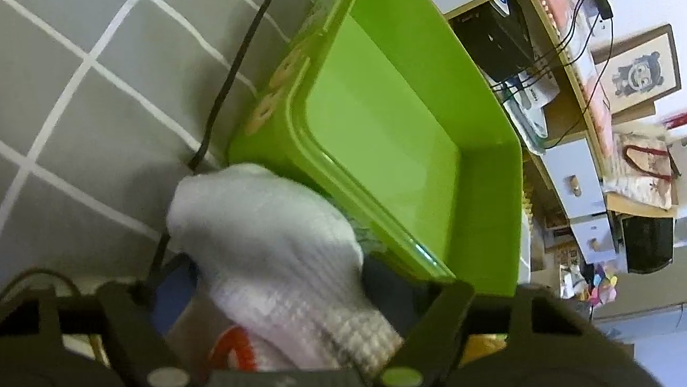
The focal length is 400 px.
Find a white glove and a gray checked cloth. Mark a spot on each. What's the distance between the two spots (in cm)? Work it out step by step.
White glove: pixel (276, 256), depth: about 13.8 cm
Gray checked cloth: pixel (11, 27), depth: about 13.6 cm
Difference in the image plane: about 15.0 cm
Depth difference = 13.8 - 13.6 = 0.2 cm
Distance = sqrt(difference in the image plane^2 + depth difference^2) = sqrt(15.0^2 + 0.2^2) = 15.0 cm
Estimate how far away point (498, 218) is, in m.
0.32
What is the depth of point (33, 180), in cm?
13.5
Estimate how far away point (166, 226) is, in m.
0.17
